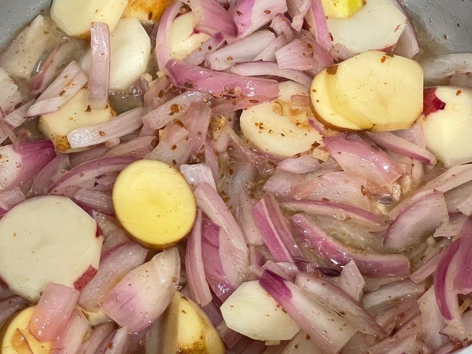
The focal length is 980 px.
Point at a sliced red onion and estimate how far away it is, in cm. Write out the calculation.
Pixel: (349, 253)
Edge pixels: (292, 221), (407, 275)
Size in pixels = √((407 - 292)² + (275 - 221)²) = 127 px
Physical size ≈ 5.5 cm
Distance = focal length × physical size / size in pixels = 980 × 5.5 / 127 = 42.4 cm
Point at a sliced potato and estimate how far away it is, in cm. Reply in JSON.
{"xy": [188, 350], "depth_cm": 38.6}
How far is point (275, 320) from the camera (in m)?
0.399
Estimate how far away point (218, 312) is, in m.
0.414
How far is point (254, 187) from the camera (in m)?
0.445
